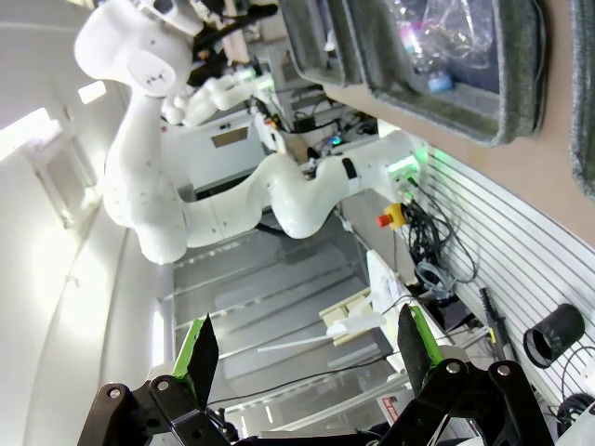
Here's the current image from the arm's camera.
Camera distance of point (312, 354) in feet? -> 11.6 ft
What depth does the camera see point (370, 15) at in feet? -> 1.4 ft
From where the camera sits, does point (338, 254) lie nearer than point (271, 90)? (Y/N) -> N
What's the depth to point (381, 132) in feet? -> 3.1 ft
Which of point (420, 56) and point (76, 24) is at the greater distance from the camera? -> point (76, 24)
Based on this photo, what's the distance between point (420, 56) and point (76, 24) in feet? -> 17.3 ft
